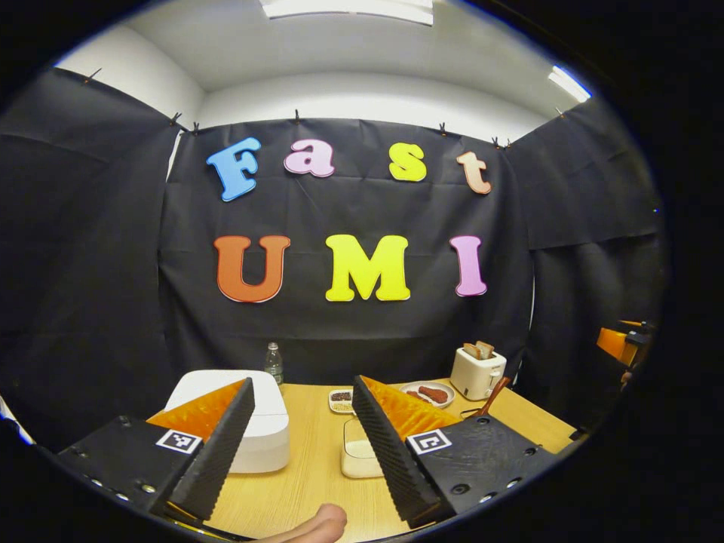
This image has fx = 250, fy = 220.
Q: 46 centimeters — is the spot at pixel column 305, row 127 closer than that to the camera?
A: no
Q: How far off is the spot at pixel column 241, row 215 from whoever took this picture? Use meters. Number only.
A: 0.845
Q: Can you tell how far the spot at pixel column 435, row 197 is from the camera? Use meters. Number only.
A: 0.957
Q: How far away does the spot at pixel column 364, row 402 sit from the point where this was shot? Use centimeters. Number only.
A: 11.3
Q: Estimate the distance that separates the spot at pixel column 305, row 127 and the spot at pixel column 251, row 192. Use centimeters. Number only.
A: 44.2
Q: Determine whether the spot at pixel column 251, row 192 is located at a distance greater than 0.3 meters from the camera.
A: yes
